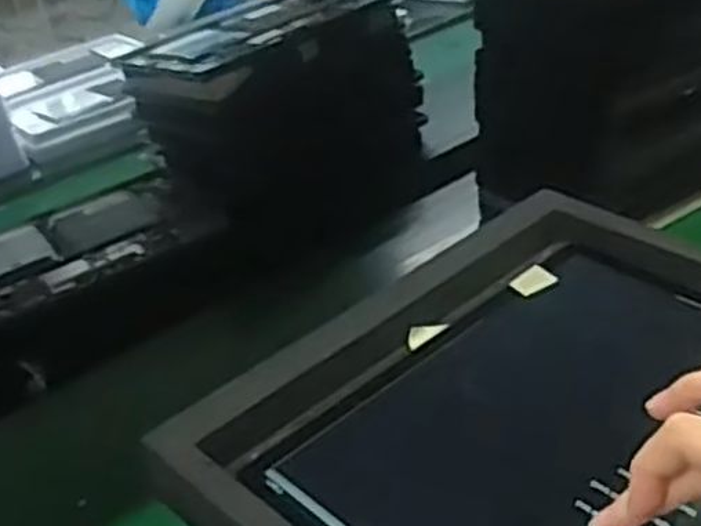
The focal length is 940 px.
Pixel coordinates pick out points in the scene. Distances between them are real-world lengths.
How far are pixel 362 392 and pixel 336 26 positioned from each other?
1.750 ft

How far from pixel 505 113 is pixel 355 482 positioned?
1.485 ft

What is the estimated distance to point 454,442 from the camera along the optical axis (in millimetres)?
429

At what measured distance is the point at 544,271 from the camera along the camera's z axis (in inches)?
20.34

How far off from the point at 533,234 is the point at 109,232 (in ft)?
1.451

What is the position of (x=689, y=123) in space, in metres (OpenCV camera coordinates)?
(0.267, -0.110, 0.727)

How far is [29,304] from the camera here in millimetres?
749

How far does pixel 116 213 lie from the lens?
2.844ft

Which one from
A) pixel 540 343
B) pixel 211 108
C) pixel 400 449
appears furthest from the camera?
pixel 211 108

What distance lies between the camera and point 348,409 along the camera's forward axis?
1.453 ft

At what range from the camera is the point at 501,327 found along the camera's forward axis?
1.596 feet

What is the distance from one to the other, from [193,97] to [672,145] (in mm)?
413

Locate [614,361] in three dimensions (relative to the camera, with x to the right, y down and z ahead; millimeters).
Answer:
(131, 49, 461)

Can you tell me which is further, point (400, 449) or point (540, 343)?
point (540, 343)

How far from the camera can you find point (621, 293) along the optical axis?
1.643 feet

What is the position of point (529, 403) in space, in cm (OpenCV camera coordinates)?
(8.6, 6.7, 44.6)

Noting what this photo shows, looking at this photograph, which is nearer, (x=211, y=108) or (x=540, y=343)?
(x=540, y=343)

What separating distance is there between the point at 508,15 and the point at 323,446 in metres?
0.461

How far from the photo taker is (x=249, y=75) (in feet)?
2.785

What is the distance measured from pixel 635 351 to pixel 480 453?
10.2 centimetres

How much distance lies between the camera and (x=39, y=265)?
80.1cm

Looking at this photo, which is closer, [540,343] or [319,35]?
[540,343]

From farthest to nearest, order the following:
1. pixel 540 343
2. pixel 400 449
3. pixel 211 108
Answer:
pixel 211 108
pixel 540 343
pixel 400 449
